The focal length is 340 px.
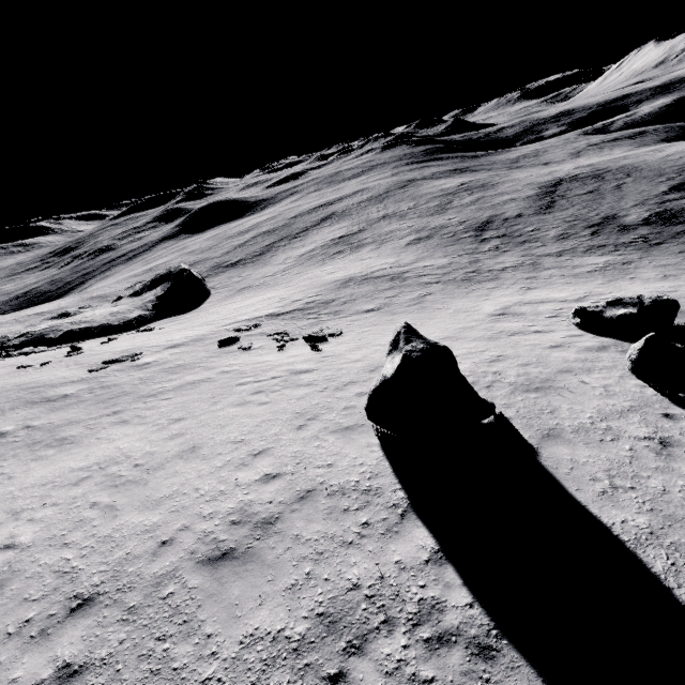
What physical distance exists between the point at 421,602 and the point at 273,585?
2387mm

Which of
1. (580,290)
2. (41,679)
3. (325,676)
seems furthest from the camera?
(580,290)

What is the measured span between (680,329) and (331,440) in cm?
1535

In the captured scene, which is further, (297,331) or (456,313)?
(297,331)

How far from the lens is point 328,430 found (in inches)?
371

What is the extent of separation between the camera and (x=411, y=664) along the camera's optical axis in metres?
4.48

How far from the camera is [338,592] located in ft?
17.8

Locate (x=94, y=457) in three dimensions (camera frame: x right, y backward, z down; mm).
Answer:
(-7189, -9938, 3338)

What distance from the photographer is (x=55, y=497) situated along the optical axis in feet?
28.0

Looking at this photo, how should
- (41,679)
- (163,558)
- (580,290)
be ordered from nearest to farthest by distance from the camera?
(41,679) < (163,558) < (580,290)

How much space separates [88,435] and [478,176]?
8596 cm

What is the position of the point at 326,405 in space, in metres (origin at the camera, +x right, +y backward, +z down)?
(-0.49, -10.78, 1.97)

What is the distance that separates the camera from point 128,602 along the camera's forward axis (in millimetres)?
5770

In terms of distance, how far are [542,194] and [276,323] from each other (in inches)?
1666

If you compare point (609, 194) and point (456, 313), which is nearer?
point (456, 313)

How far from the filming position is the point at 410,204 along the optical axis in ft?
202

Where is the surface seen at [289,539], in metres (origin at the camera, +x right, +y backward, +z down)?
(-0.99, -6.40, 3.69)

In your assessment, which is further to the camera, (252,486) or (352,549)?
(252,486)

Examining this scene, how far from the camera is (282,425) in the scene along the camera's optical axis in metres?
10.0

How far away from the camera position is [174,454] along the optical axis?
946 centimetres

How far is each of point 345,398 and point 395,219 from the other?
1981 inches

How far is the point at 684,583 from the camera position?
4871 millimetres

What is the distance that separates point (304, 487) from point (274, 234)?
77.1 meters
